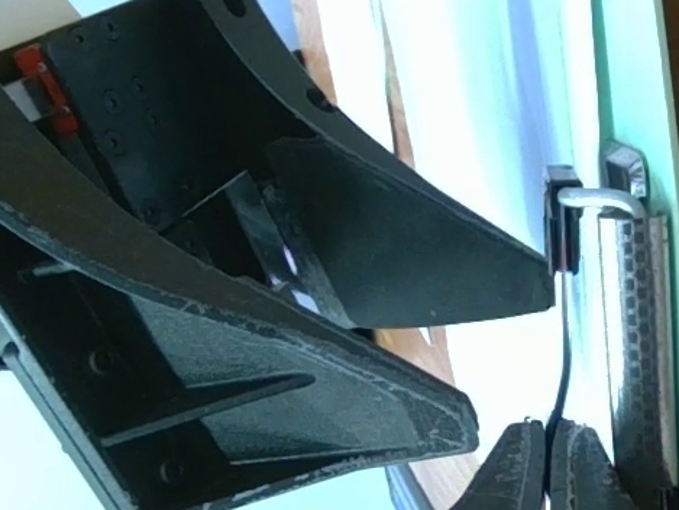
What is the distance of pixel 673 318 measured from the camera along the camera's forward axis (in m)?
0.115

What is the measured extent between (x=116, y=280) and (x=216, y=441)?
0.159ft

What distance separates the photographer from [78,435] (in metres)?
0.209

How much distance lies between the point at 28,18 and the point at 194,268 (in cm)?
8.0

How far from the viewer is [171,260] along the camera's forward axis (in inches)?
7.80

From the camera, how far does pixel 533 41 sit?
0.236 metres

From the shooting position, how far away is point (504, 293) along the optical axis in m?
0.245

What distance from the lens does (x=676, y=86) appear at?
16.3 cm

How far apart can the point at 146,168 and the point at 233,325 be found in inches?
2.40

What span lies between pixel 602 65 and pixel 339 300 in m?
0.157

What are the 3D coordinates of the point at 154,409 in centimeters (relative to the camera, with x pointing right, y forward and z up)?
(-3.8, 21.3, -3.4)

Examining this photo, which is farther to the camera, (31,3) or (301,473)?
(31,3)

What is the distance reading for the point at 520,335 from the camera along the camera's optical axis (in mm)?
299

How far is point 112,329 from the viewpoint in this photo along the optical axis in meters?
0.213

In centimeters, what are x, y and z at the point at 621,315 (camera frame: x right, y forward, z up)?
(3.5, 11.2, -0.7)

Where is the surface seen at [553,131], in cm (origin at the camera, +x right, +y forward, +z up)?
(5.5, 23.4, 3.2)

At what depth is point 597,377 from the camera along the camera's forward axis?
122 millimetres

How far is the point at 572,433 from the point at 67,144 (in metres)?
0.144
